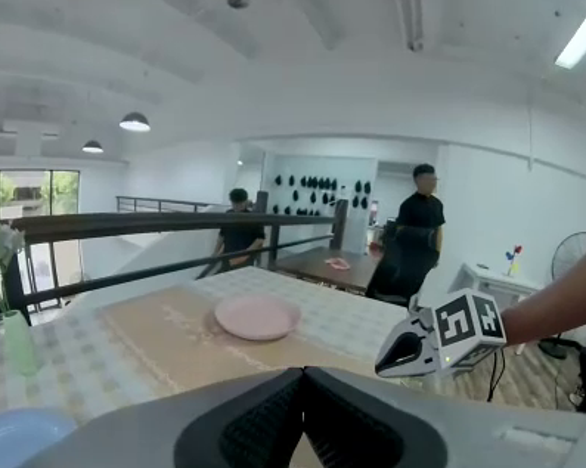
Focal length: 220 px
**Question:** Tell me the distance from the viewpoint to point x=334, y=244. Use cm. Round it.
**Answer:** 286 centimetres

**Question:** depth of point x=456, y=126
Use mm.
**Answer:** 2265 millimetres

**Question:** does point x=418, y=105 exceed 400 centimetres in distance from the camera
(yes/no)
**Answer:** no

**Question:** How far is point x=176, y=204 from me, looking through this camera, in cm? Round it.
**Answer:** 441 centimetres

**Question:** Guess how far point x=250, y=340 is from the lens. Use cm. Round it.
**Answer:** 52 centimetres

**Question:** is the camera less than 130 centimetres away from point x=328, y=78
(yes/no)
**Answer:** no

